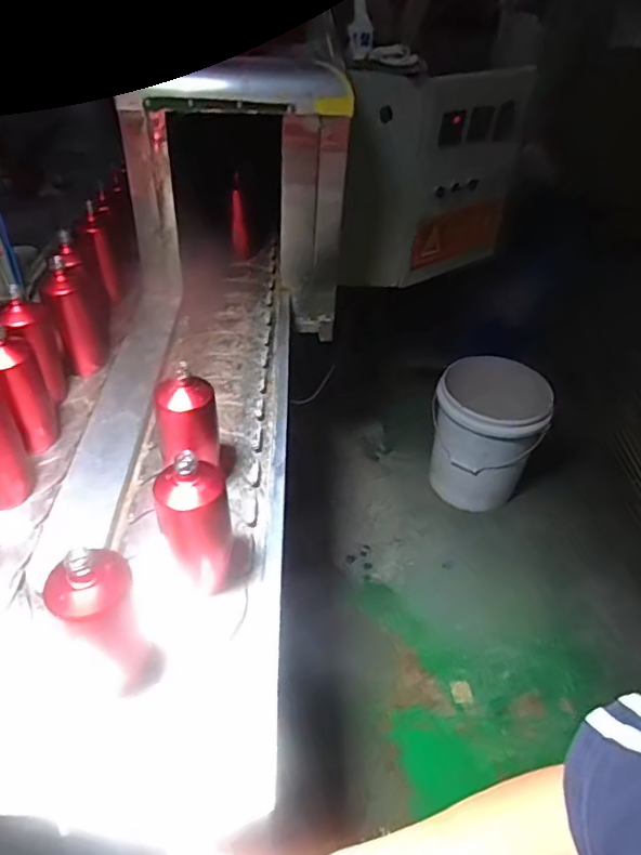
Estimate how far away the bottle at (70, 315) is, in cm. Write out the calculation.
Endpoints: (52, 257), (97, 371)
Physical span ~ 21.5 cm
Apparent span = sqrt((97 - 52)**2 + (371 - 257)**2) = 123 px
Focal length ~ 600 px
Distance = focal length * physical span / apparent span = 600 * 21.5 / 123 = 104.9 cm
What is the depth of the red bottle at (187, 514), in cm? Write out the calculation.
Endpoints: (187, 451), (207, 593)
Physical span ~ 17.1 cm
Apparent span = sqrt((207 - 187)**2 + (593 - 451)**2) = 143 px
Distance = focal length * physical span / apparent span = 600 * 17.1 / 143 = 71.7 cm
